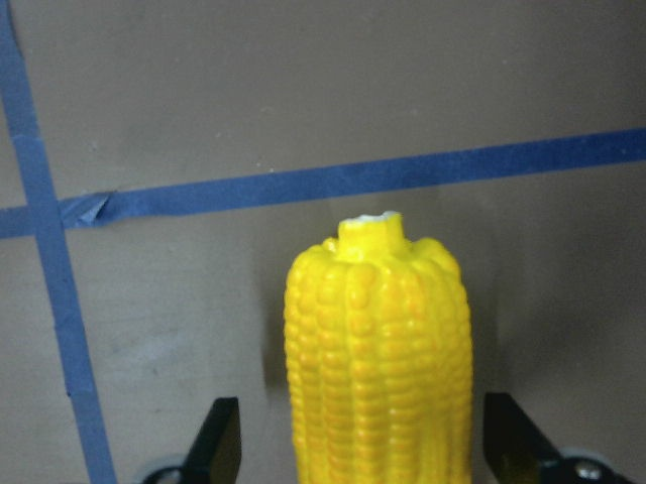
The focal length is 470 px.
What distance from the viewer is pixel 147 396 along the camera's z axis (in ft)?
0.542

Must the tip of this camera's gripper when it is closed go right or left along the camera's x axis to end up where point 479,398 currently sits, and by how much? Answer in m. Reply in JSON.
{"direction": "right", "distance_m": 0.041}

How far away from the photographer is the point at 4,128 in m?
0.149

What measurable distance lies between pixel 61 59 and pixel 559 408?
200 mm

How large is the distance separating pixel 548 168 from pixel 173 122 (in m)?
0.118

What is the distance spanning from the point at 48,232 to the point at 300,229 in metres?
0.084

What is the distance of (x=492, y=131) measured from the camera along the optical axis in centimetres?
14.5

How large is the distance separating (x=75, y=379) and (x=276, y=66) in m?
0.128

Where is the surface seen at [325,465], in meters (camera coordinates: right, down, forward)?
(0.000, 0.059, 0.125)

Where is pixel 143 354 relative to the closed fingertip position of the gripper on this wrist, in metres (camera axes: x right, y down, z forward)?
(-0.075, -0.019, 0.002)

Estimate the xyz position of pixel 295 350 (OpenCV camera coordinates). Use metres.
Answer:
(-0.008, 0.028, 0.125)

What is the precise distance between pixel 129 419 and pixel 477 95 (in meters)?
0.161

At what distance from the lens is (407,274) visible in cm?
11.6

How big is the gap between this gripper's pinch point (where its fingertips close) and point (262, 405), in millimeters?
34

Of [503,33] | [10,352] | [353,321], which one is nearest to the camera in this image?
[353,321]

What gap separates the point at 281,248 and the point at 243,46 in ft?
0.208

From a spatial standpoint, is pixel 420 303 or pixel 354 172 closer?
pixel 420 303

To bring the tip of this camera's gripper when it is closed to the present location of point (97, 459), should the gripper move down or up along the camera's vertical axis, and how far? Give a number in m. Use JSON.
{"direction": "down", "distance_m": 0.021}

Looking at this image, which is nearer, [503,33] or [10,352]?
[503,33]

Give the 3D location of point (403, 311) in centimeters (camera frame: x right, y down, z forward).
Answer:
(1.9, 1.6, 11.4)

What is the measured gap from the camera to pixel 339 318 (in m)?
0.115

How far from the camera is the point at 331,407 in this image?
0.392 ft

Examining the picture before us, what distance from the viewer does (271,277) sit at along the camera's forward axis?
0.156 meters

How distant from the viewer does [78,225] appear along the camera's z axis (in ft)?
0.506

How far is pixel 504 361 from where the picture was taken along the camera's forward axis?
0.521 feet

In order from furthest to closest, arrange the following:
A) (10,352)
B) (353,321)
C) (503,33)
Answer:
(10,352)
(503,33)
(353,321)
